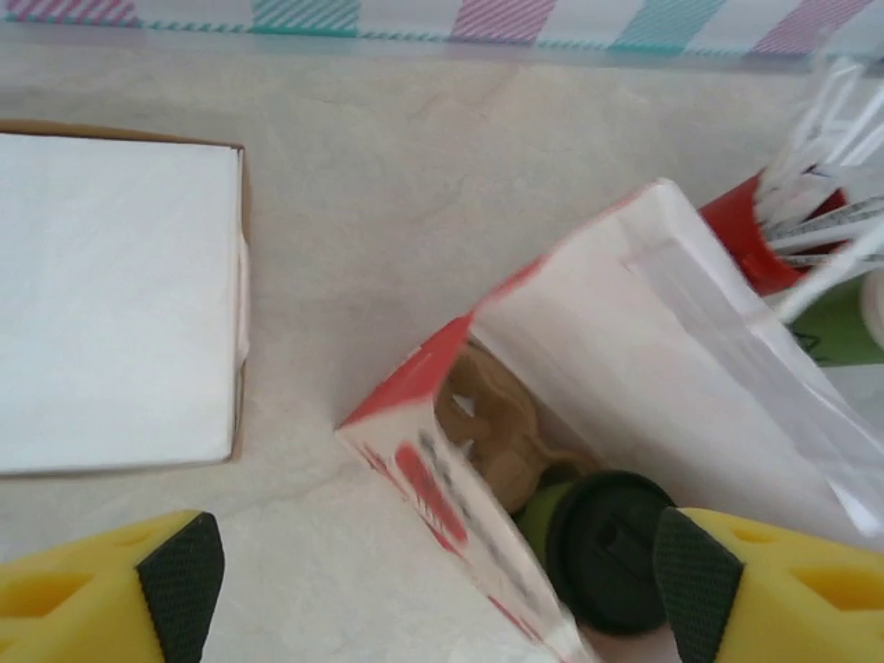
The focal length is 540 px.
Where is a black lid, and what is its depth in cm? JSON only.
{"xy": [602, 528], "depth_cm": 29.7}
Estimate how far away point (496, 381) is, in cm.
38.5
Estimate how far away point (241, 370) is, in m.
0.34
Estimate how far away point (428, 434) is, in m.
0.15
